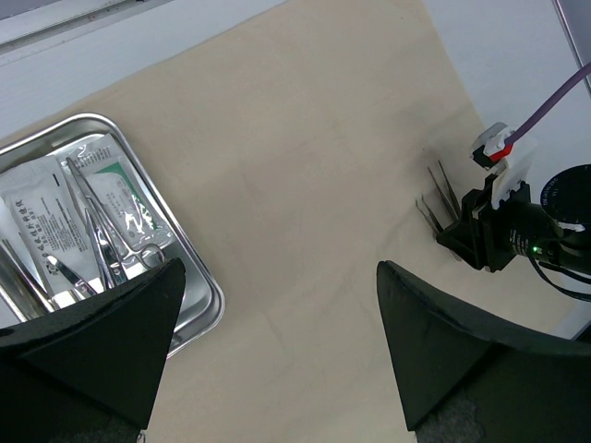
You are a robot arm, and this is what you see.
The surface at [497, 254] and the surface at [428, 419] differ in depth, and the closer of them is the surface at [428, 419].
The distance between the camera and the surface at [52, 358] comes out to 69 mm.
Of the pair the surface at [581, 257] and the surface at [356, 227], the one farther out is the surface at [356, 227].
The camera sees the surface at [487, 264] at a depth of 420 mm.
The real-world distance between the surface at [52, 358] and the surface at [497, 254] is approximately 432 mm.
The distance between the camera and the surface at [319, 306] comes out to 444 mm.
